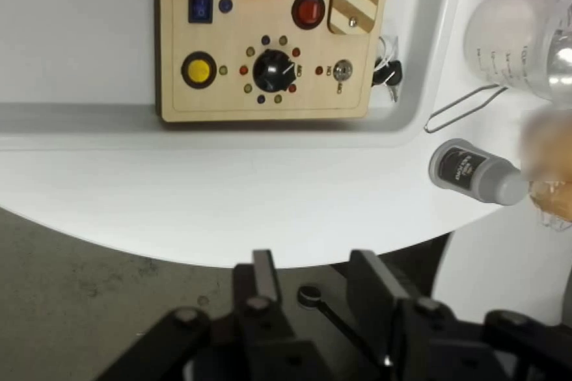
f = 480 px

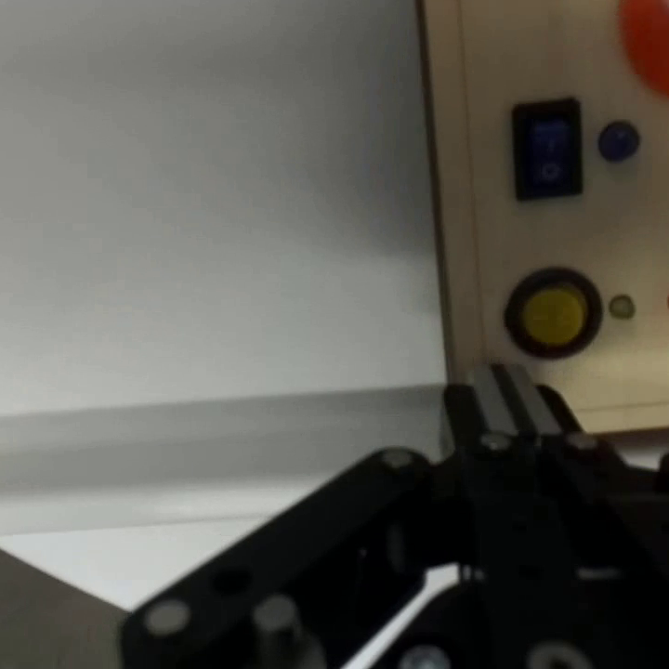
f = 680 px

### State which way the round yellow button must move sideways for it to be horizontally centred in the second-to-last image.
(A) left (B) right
(B)

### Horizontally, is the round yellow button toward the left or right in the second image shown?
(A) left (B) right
(B)

